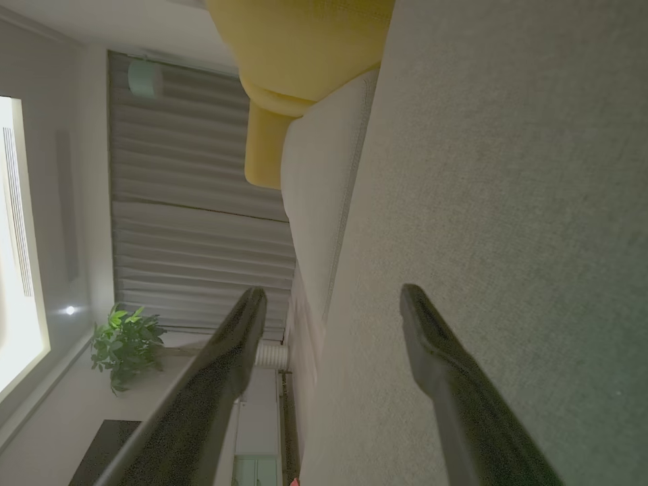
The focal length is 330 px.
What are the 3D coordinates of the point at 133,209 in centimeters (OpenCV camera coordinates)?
(-209.4, -36.3, 370.0)

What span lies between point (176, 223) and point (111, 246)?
77.0cm

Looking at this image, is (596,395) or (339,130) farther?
(339,130)

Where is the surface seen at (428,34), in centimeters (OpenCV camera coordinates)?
(8.0, -15.8, 26.1)

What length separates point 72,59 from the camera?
10.456 feet

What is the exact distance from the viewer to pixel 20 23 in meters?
2.42

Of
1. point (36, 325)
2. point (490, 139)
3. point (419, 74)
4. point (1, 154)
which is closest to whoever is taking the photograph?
point (490, 139)

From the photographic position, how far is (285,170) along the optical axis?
2.17 meters

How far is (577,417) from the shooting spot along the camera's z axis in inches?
4.40

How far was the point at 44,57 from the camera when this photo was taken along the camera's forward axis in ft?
9.26

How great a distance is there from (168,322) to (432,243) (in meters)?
4.46

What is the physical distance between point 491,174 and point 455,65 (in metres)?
0.09

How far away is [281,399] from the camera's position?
2.95 m

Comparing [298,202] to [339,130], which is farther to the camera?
[298,202]

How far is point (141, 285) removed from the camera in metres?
3.93

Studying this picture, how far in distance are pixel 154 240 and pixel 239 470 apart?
8.712 ft

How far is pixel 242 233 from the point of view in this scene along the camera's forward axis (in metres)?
3.94

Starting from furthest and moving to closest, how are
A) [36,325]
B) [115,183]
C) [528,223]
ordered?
[115,183]
[36,325]
[528,223]

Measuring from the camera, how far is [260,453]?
2.33 metres

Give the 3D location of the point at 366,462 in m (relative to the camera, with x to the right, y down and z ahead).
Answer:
(0.034, 0.176, 0.252)

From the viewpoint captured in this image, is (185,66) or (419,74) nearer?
(419,74)

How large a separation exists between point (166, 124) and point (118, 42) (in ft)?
2.71

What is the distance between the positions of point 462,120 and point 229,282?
4.10 meters
